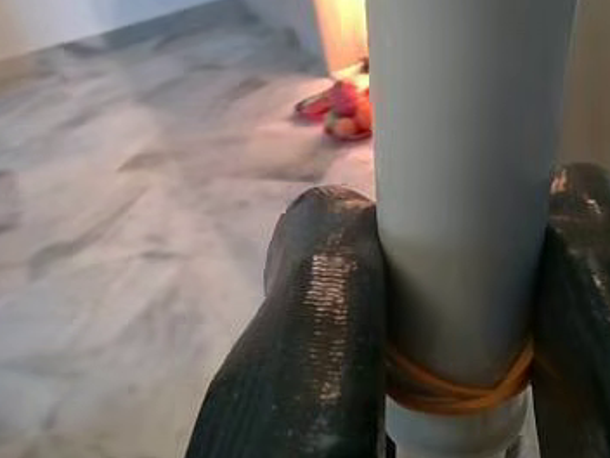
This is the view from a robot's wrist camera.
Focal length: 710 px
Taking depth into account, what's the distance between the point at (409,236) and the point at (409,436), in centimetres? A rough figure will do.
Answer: 3 cm
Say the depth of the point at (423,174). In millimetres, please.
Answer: 72 mm
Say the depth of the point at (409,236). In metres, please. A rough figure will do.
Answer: 0.08 m
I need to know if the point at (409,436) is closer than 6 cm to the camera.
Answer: Nope
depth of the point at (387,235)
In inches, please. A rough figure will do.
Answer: 3 in
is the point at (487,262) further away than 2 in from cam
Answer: Yep
